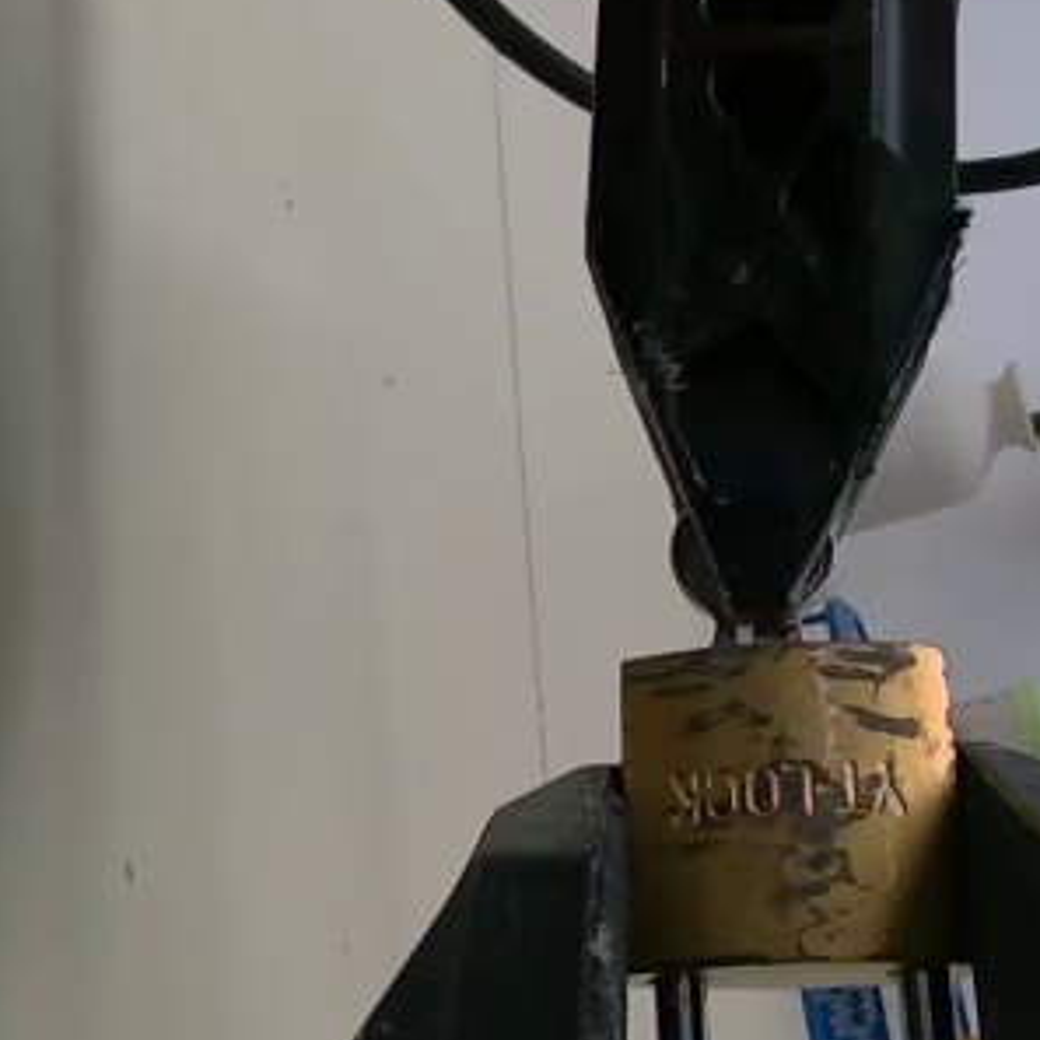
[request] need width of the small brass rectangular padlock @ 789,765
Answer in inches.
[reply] 0.9 inches.
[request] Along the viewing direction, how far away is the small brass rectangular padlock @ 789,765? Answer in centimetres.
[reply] 9.6 centimetres.
